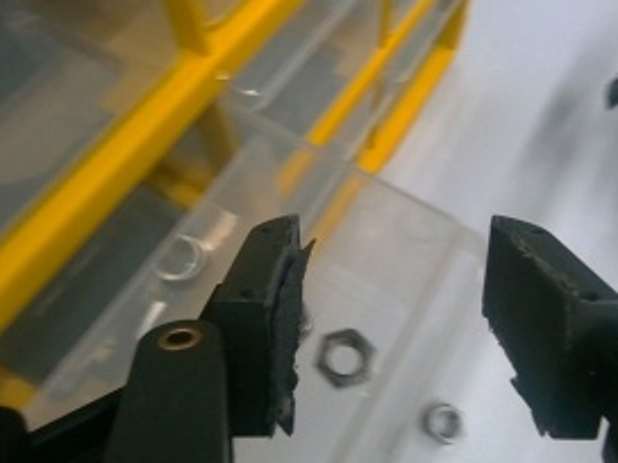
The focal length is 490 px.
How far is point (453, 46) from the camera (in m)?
0.407
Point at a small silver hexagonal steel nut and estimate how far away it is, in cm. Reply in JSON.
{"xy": [344, 339], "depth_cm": 31.9}
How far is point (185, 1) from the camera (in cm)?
12.4
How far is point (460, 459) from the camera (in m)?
0.288
